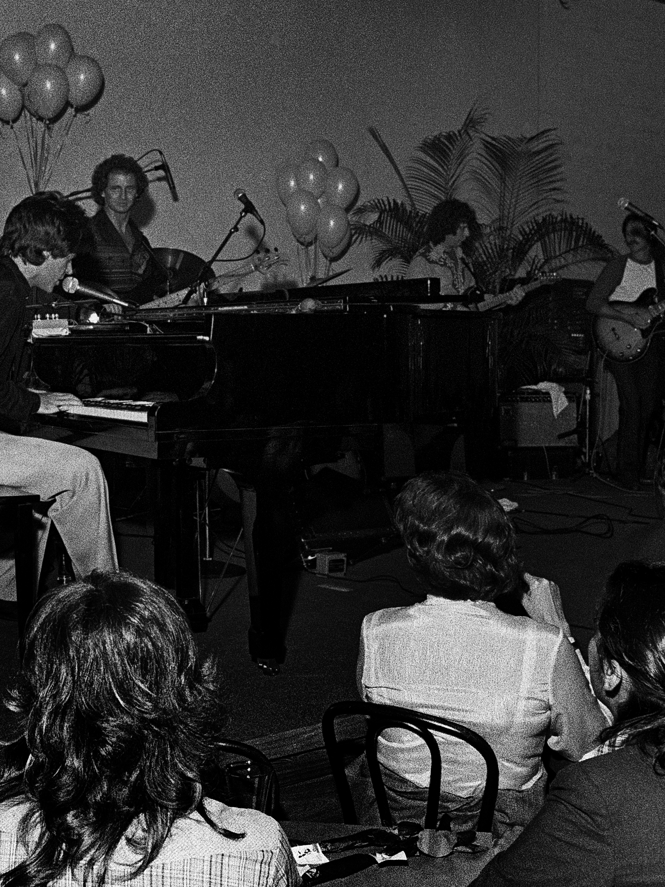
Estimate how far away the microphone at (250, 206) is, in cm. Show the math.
Edge pixels: (239, 188), (263, 224)
True size parallel to the image plane ≈ 17.2 cm
Size in pixels = sqrt((263 - 239)^2 + (224 - 188)^2) = 43 px
Focal length ≈ 1180 px
Depth = focal length * true size / size in pixels = 1180 * 17.2 / 43 = 472.0 cm
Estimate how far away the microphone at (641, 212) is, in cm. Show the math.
Edge pixels: (618, 199), (660, 227)
True size parallel to the image plane ≈ 27.5 cm
Size in pixels = sqrt((660 - 618)^2 + (227 - 199)^2) = 50 px
Depth = focal length * true size / size in pixels = 1180 * 27.5 / 50 = 649.0 cm
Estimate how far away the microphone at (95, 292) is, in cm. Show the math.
Edge pixels: (61, 285), (137, 305)
True size parallel to the image plane ≈ 27.4 cm
Size in pixels = sqrt((137 - 61)^2 + (305 - 285)^2) = 79 px
Depth = focal length * true size / size in pixels = 1180 * 27.4 / 79 = 409.3 cm
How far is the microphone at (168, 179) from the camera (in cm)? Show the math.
Edge pixels: (160, 162), (178, 200)
True size parallel to the image plane ≈ 26.4 cm
Size in pixels = sqrt((178 - 160)^2 + (200 - 162)^2) = 42 px
Depth = focal length * true size / size in pixels = 1180 * 26.4 / 42 = 741.7 cm
